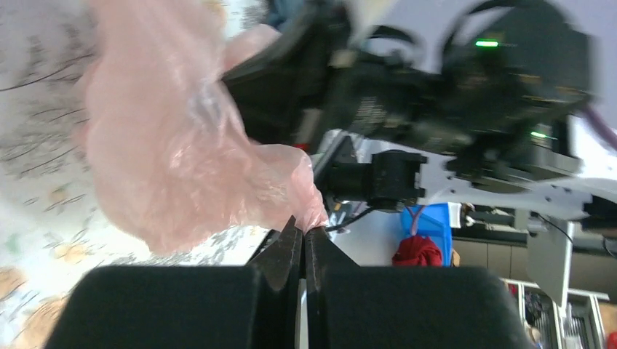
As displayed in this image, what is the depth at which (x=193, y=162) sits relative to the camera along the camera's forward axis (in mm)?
164

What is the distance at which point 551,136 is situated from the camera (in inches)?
9.06

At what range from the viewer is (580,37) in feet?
0.507

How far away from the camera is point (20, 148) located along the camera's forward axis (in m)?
0.189

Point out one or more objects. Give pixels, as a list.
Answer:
- bag (174, 145)

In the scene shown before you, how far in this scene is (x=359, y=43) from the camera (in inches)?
7.05

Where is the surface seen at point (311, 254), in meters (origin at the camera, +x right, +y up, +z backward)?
(0.000, -0.023, -0.094)

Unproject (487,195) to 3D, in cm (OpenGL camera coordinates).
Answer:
(22.5, -2.3, -39.4)

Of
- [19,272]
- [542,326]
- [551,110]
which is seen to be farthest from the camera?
[542,326]

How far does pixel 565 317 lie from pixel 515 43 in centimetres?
519.7

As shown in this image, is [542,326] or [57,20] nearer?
[57,20]

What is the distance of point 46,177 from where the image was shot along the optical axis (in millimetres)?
200

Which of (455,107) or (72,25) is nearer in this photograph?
(455,107)

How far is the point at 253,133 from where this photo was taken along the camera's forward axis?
0.752ft

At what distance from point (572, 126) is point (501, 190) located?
0.073 m

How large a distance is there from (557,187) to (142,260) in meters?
0.453

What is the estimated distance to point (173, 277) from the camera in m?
0.033

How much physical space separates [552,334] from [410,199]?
477.0 cm
